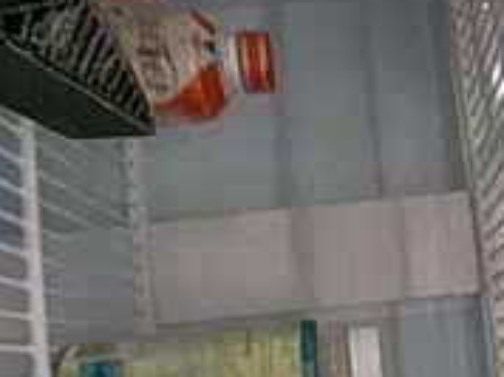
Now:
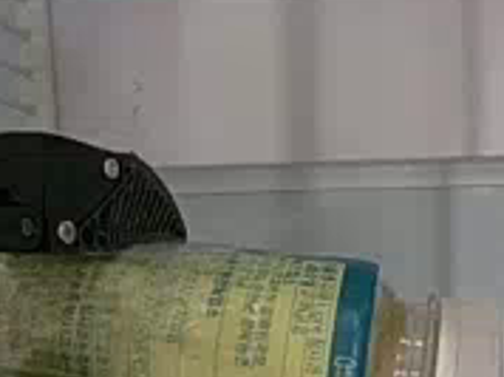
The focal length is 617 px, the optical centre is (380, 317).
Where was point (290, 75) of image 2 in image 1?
[295, 259]
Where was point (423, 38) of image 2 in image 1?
[372, 233]
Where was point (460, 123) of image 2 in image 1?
[398, 279]
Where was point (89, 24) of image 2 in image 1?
[173, 238]
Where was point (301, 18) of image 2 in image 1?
[300, 226]
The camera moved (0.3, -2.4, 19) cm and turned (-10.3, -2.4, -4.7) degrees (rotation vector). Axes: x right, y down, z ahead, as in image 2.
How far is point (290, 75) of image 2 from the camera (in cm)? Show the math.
Same point in image 1: (295, 259)
Lens distortion: small
Corrected for the turn = (295, 259) rotated by (10.3, 2.4, 4.7) degrees = (329, 139)
Shift in y = 139 - 75 = 64 px
Pixels from centre = 139 - 317 = -178 px
Depth = (focal length * move down - pixels from centre * move ahead) / shift = (617 * (-2.4) - (-178) * 19) / 64 = (-1480.8 - (-3382)) / 64 = 1901.2 / 64 = 29.7 cm
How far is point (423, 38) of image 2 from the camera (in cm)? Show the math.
Same point in image 1: (372, 233)
Lens distortion: small
Corrected for the turn = (372, 233) rotated by (10.3, 2.4, 4.7) degrees = (410, 117)
Shift in y = 117 - 38 = 79 px
Pixels from centre = 117 - 317 = -200 px
Depth = (focal length * move down - pixels from centre * move ahead) / shift = (617 * (-2.4) - (-200) * 19) / 79 = (-1480.8 - (-3800)) / 79 = 2319.2 / 79 = 29.4 cm
